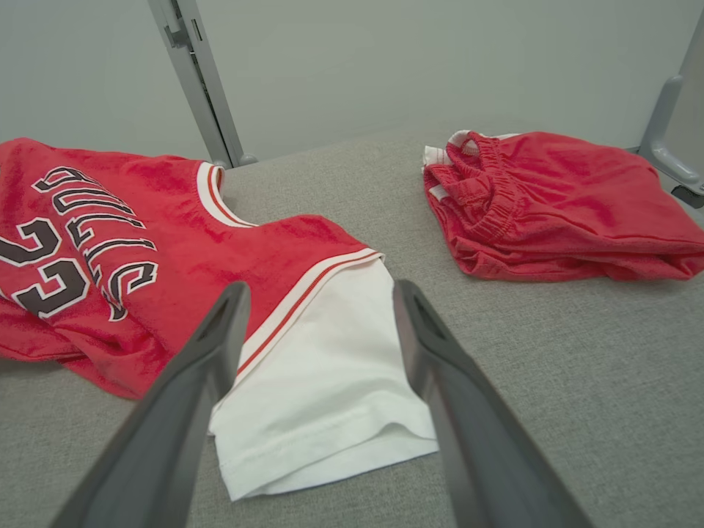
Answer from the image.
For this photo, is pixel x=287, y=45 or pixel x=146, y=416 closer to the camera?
pixel x=146, y=416
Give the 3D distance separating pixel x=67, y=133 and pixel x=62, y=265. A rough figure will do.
61cm
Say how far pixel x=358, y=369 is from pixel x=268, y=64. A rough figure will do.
66cm
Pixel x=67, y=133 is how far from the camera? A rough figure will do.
66cm
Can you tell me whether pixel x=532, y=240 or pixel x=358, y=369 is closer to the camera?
pixel x=358, y=369
